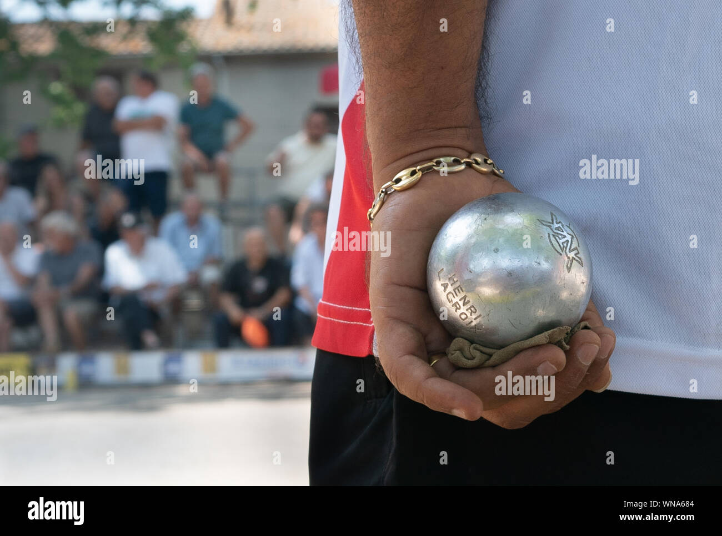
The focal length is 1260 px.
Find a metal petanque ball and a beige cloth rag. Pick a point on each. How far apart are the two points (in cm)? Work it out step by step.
Metal petanque ball: at (509, 269), depth ≈ 56.5 cm
Beige cloth rag: at (498, 356), depth ≈ 55.5 cm
Difference in the image plane ≈ 3.9 cm
Depth difference = 56.5 - 55.5 = 1.0 cm
Total distance = sqrt(difference in the image plane^2 + depth difference^2) = sqrt(3.9^2 + 1.0^2) = 4.0 cm
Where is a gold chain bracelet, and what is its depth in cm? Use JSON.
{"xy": [430, 166], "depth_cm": 59.5}
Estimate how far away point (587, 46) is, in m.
0.613
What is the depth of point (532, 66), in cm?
62.1
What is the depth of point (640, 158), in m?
0.609
